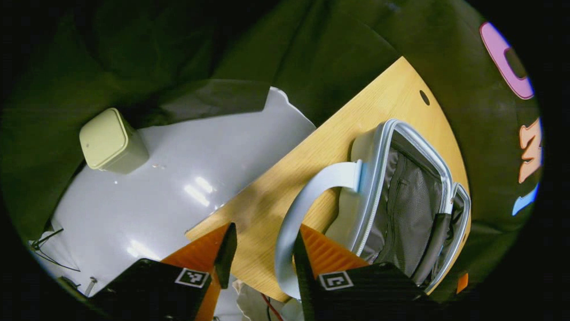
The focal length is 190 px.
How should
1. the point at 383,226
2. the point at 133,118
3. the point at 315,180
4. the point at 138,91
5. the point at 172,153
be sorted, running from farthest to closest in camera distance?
the point at 172,153
the point at 133,118
the point at 138,91
the point at 383,226
the point at 315,180

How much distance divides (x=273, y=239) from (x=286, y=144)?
847 mm

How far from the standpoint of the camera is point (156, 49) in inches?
11.52

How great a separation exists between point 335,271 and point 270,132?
922mm

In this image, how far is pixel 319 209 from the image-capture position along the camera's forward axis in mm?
178

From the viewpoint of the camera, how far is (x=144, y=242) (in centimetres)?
57.3

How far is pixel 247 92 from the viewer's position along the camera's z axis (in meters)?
0.808

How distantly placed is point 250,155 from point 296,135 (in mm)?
300

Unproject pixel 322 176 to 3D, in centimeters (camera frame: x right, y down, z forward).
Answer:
(2.8, 1.4, 13.3)

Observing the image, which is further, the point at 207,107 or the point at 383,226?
the point at 207,107

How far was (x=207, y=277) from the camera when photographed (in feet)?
0.203

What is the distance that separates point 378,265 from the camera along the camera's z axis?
71 mm

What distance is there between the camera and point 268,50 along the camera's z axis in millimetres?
614

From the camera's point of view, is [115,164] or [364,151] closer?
[364,151]

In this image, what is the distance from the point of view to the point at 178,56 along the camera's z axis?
383 mm

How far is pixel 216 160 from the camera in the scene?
0.811 meters

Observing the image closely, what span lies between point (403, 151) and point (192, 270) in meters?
0.248

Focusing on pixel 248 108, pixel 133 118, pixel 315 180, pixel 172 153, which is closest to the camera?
pixel 315 180

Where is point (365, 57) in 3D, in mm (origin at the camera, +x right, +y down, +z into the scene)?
(324, -445, 560)

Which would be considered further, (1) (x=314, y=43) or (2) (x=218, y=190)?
(2) (x=218, y=190)

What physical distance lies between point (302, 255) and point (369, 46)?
735 mm

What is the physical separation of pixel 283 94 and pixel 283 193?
1016 mm

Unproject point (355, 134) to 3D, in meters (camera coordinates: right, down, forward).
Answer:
(0.094, -0.037, 0.228)
